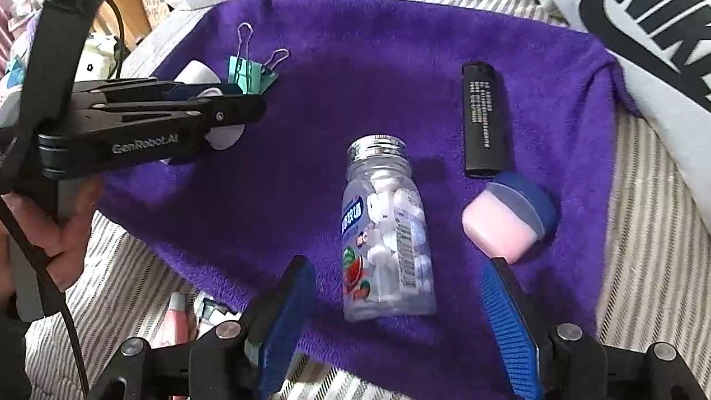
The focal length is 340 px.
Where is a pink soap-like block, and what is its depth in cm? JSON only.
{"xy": [493, 227], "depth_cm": 14.5}
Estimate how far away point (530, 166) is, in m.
0.174
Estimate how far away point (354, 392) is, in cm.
13.4
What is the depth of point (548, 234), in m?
0.151
